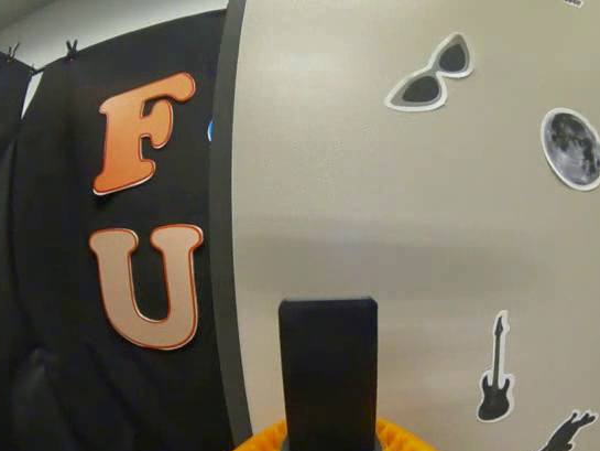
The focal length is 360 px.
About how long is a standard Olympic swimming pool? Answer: 50 metres
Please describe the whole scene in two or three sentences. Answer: A pale beige-grey panel with a dark edge fills most of the view and has several stickers or cutouts on it. To its left, black fabric hangs with two large orange-toned letters on it. A dark upright piece with something orange around its base stands at the bottom of the view.
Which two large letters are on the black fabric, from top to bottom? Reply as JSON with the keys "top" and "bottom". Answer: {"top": "F", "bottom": "U"}
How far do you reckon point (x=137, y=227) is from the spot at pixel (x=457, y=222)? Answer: Approximately 68.2cm.
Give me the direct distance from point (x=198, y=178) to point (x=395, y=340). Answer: Approximately 62.0cm.
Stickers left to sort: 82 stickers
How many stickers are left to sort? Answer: There are 82 stickers left to sort.
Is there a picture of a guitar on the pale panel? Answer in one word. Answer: Yes
